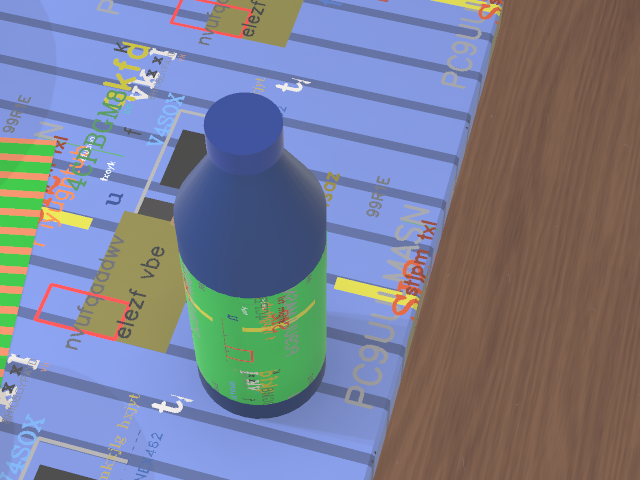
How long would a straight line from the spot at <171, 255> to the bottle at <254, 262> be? 0.171 m
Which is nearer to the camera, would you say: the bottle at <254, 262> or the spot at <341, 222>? the bottle at <254, 262>
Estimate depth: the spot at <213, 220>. 0.539 m
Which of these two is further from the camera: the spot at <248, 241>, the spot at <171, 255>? the spot at <171, 255>
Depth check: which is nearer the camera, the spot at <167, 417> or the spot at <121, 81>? the spot at <167, 417>
